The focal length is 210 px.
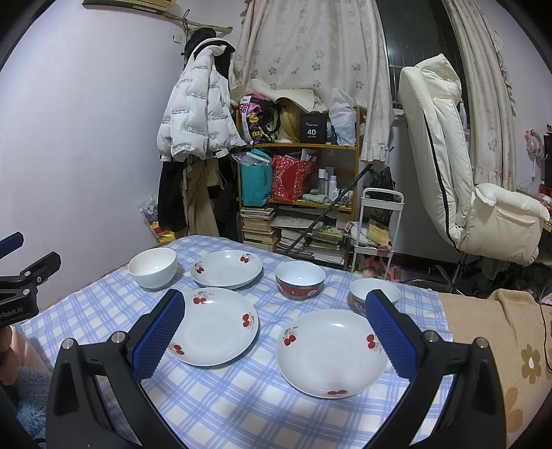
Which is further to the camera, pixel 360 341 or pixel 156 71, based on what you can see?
pixel 156 71

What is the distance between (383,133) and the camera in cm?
85.4

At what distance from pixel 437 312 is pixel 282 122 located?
1.113m

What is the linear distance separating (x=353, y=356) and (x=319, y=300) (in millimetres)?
162

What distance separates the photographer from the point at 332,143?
1051 mm

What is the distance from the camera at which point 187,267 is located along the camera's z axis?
0.560m

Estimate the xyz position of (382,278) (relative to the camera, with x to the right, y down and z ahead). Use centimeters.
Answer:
(59.0, 27.1, 104.9)

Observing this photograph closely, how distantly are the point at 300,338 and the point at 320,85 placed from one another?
4.375 ft

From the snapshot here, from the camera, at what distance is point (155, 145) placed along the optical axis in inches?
48.98

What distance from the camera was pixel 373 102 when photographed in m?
0.809

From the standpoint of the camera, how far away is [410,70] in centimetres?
53.3

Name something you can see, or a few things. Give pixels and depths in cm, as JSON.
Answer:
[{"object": "shelf box", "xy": [312, 129], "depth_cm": 102.2}]

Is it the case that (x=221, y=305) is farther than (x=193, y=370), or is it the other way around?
(x=221, y=305)

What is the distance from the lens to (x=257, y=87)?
117.7cm

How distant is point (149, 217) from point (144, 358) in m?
1.375

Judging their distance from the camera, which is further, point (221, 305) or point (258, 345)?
point (221, 305)

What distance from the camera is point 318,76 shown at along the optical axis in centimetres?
105.9

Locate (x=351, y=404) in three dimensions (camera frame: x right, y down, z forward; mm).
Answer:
(111, 257, 219)
